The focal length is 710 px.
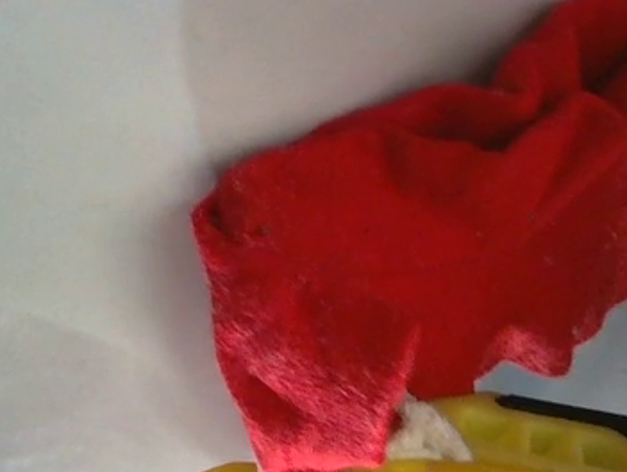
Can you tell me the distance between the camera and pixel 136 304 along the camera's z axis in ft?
0.34

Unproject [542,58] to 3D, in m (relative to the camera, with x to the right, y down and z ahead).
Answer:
(0.038, -0.029, 0.114)

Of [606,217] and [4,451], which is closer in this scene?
[4,451]

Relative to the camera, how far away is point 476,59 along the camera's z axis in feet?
0.37

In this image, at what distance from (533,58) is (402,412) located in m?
0.07

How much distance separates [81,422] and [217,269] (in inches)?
1.42

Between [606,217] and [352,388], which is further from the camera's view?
[606,217]

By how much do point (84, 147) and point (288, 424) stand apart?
0.181ft

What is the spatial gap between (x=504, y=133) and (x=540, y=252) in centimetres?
3.2

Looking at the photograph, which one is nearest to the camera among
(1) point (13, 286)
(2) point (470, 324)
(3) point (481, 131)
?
(1) point (13, 286)

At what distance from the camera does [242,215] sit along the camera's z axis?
0.10 m

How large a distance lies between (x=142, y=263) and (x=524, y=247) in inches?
2.87

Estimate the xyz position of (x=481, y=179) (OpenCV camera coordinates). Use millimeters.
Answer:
(28, -9, 116)

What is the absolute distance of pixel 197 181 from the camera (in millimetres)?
99

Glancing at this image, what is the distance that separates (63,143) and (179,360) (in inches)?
1.75

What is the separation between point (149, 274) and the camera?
0.339 ft

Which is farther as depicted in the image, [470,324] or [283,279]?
[470,324]

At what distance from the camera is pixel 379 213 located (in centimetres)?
11.2

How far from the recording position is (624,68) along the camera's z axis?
0.13m

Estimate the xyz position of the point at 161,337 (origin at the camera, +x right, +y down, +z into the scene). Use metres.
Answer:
(-0.024, 0.016, 0.111)

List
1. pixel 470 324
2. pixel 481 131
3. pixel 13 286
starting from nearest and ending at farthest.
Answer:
pixel 13 286, pixel 481 131, pixel 470 324

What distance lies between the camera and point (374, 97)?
107 millimetres

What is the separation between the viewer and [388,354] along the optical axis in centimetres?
10.4
